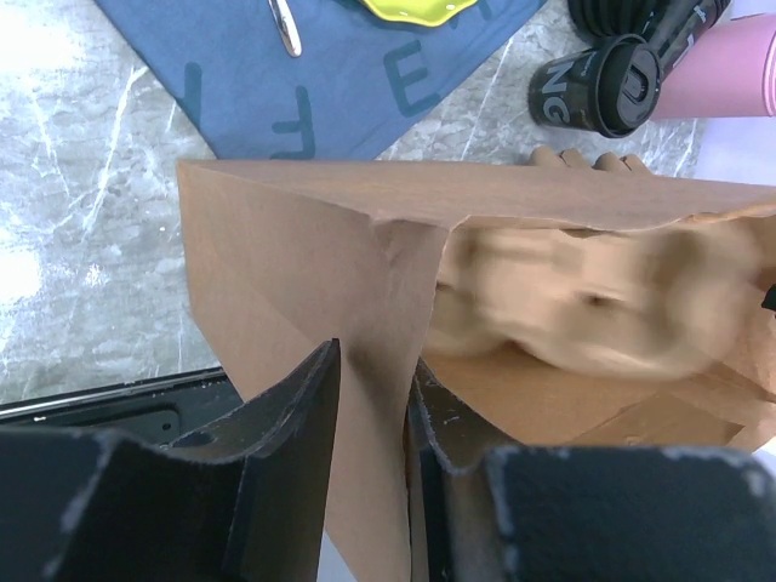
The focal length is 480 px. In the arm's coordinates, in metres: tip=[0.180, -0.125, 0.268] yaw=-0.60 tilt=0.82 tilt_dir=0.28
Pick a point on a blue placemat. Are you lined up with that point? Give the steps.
Blue placemat: at (367, 75)
Spot straight below the gripper: (188, 235)
Gap right in the image ≈ 0.151 m
Gap up in the image ≈ 0.123 m
Image right, in the arm's axes = (cos(yaw), sin(yaw)) = (cos(-0.60), sin(-0.60)) = (0.825, -0.565)
Image up, in the arm's axes = (-sin(yaw), cos(yaw)) = (0.565, 0.825)
Move = gap right × image right + gap up × image up = 0.151 × (0.825, -0.565) + 0.123 × (0.565, 0.825) = (0.194, 0.016) m
New position = tip + move = (0.180, -0.125) + (0.194, 0.016) = (0.374, -0.109) m
Length of the move = √(0.194² + 0.016²) = 0.195 m
Lined up (within 0.02 m)? 0.195 ≥ 0.02, so no
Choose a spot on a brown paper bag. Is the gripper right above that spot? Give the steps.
Brown paper bag: at (308, 254)
Spot straight below the gripper: (188, 235)
Gap right in the image ≈ -0.008 m (measured in the arm's xy plane; from this camera angle, the point appears right of the landing spot)
Gap up in the image ≈ 0.027 m (measured in the arm's xy plane; from this camera angle, the point appears below the landing spot)
Image right, in the arm's axes = (cos(yaw), sin(yaw)) = (cos(-0.60), sin(-0.60)) = (0.825, -0.565)
Image up, in the arm's axes = (-sin(yaw), cos(yaw)) = (0.565, 0.825)
Move = gap right × image right + gap up × image up = -0.008 × (0.825, -0.565) + 0.027 × (0.565, 0.825) = (0.009, 0.027) m
New position = tip + move = (0.180, -0.125) + (0.009, 0.027) = (0.189, -0.098) m
Length of the move = √(0.009² + 0.027²) = 0.028 m
Lined up (within 0.02 m)? 0.028 ≥ 0.02, so no
